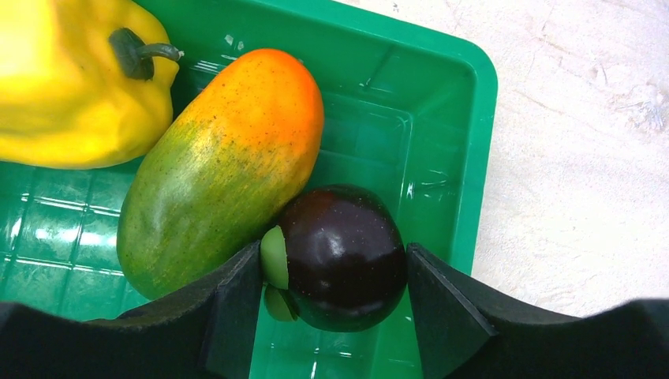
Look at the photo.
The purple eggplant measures six centimetres across.
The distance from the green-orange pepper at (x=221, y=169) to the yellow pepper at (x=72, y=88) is five centimetres.
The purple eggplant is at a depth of thirteen centimetres.
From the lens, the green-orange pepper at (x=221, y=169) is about thirteen centimetres away.
